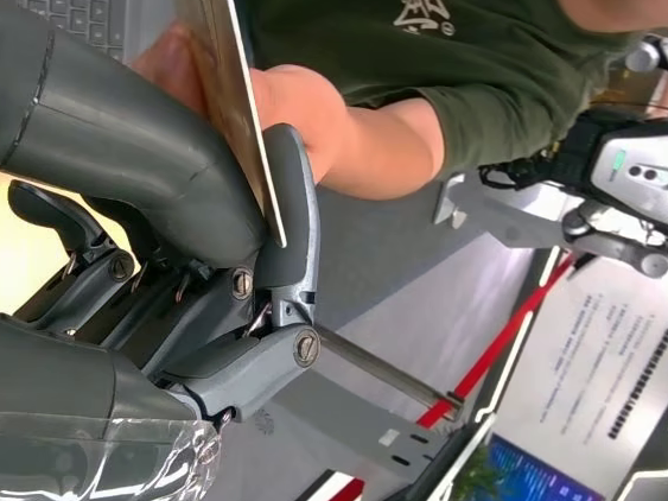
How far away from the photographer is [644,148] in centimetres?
192.8

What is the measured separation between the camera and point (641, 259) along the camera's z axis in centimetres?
219.9

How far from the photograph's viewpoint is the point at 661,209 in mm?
2030

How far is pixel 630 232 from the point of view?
2233mm

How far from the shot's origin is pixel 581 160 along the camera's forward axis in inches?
80.34

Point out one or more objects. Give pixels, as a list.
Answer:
- ID card (228, 86)

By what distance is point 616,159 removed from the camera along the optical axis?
1964mm
